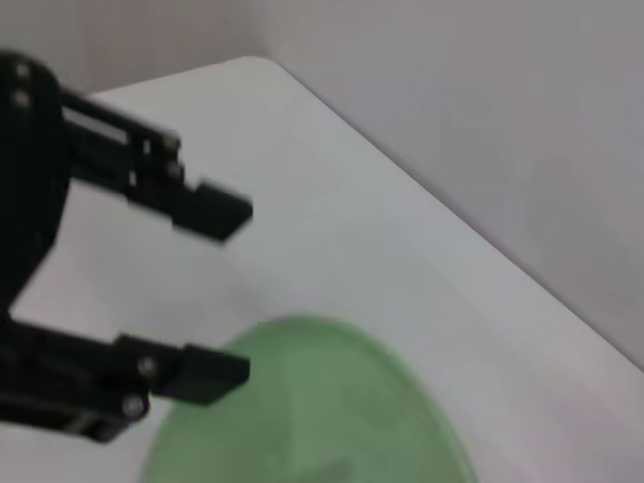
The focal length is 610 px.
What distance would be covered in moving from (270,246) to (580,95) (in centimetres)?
24.8

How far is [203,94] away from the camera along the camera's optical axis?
64.7cm

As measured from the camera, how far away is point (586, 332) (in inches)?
17.52

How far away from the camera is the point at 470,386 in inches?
15.94

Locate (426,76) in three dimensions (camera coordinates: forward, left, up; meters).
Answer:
(0.503, -0.080, 0.137)

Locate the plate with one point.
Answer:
(313, 404)

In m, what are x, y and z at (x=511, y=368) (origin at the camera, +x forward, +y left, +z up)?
(0.418, -0.125, -0.086)

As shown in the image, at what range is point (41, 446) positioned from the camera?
35.7 cm

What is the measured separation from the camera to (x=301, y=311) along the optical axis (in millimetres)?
442

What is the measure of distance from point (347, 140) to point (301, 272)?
0.186 m

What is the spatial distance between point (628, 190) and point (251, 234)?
276 millimetres

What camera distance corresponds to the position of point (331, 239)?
49.8 cm

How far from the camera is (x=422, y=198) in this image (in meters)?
0.544

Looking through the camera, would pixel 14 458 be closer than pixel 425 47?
Yes

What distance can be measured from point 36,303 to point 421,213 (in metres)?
0.309

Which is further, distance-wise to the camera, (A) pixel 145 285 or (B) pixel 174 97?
(B) pixel 174 97

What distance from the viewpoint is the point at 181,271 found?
46.3cm
